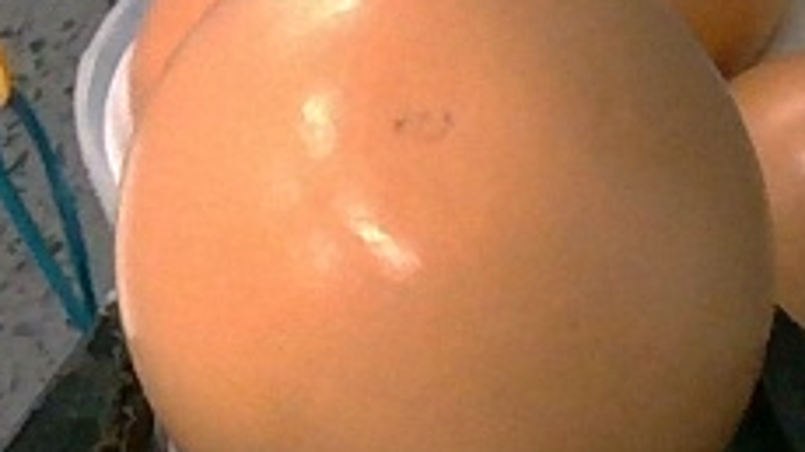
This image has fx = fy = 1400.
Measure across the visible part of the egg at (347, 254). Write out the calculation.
Physical size ≈ 3.9 cm
Edges: (117, 254), (768, 254)
Size in pixels = 768 − 117 = 651 px
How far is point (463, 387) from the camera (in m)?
0.07
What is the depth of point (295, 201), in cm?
7.7
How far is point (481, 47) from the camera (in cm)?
7.9
